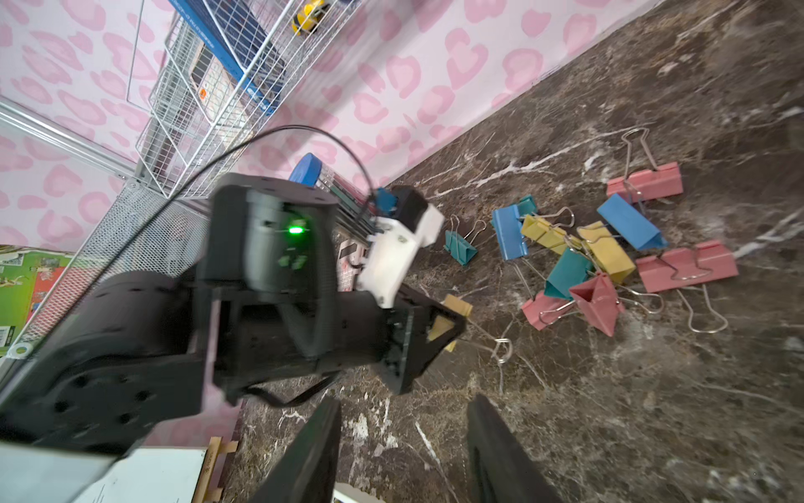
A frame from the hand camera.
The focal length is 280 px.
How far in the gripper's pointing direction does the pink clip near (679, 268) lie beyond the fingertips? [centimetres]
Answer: About 12.5 cm.
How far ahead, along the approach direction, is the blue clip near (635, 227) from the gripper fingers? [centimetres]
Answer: About 15.8 cm.
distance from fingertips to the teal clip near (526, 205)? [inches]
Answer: About 11.4 in.
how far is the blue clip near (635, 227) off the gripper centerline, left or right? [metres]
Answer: Right by 0.196 m.
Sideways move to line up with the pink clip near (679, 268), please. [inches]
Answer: Right by 8.3 in.
